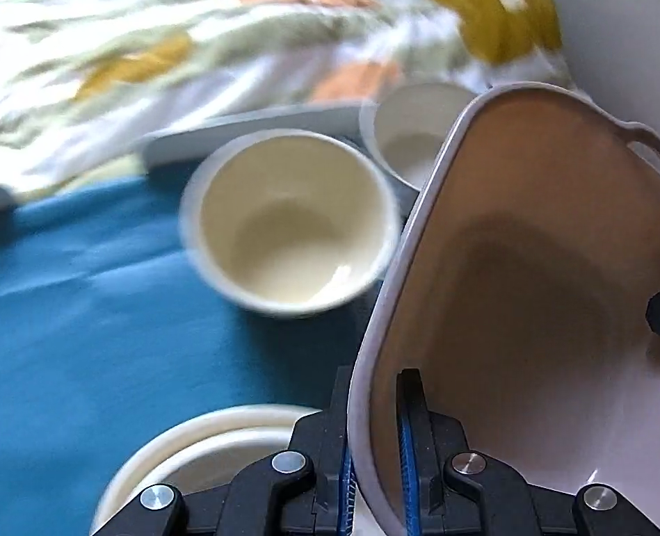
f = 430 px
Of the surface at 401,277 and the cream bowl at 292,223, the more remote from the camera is the cream bowl at 292,223.
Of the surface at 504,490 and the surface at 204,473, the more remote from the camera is the surface at 204,473.
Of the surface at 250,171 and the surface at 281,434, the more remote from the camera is the surface at 250,171.
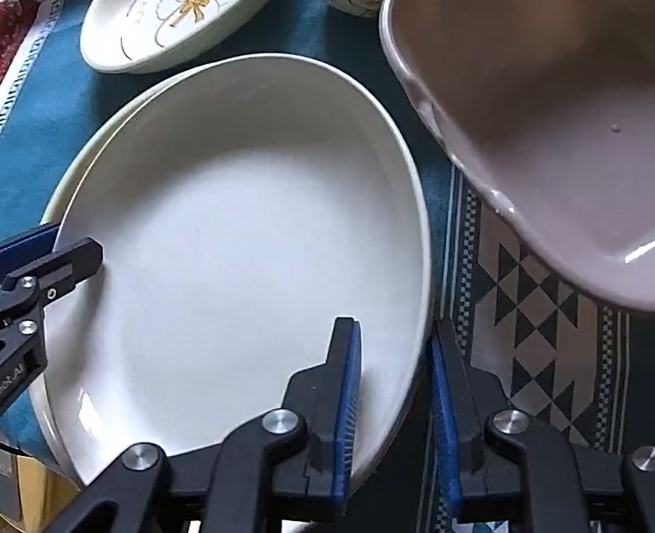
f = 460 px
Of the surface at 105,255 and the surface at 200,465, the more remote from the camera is the surface at 105,255.
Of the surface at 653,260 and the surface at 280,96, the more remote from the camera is the surface at 280,96.
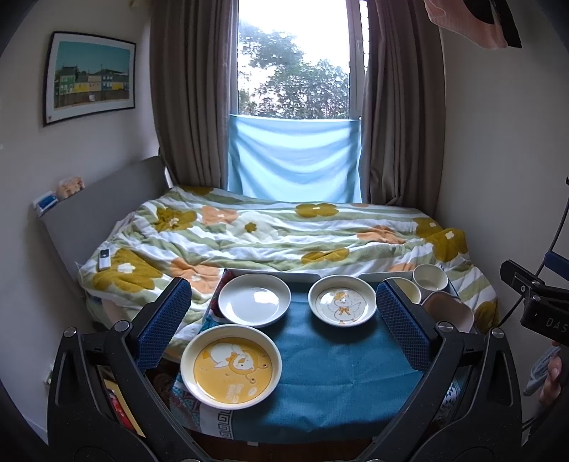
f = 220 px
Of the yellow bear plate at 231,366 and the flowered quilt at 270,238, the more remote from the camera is the flowered quilt.
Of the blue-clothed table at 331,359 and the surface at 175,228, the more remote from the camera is the surface at 175,228.
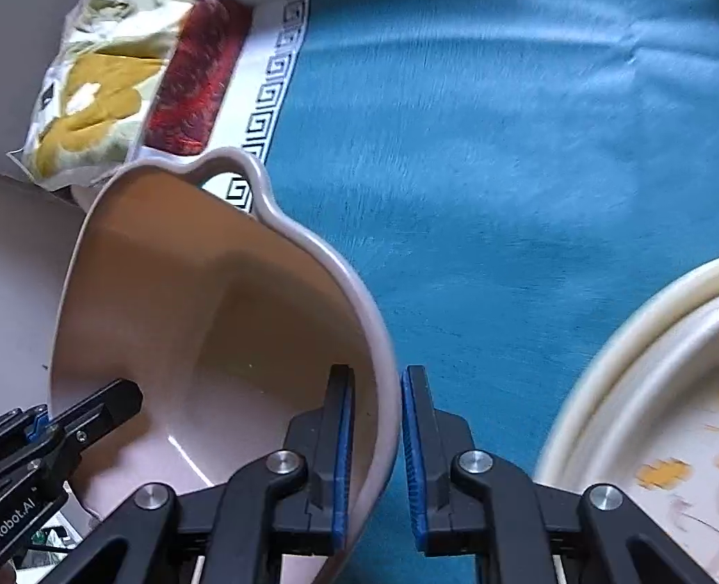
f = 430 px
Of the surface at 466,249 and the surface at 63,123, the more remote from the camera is the surface at 63,123.
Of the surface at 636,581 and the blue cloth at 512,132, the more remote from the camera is the blue cloth at 512,132.
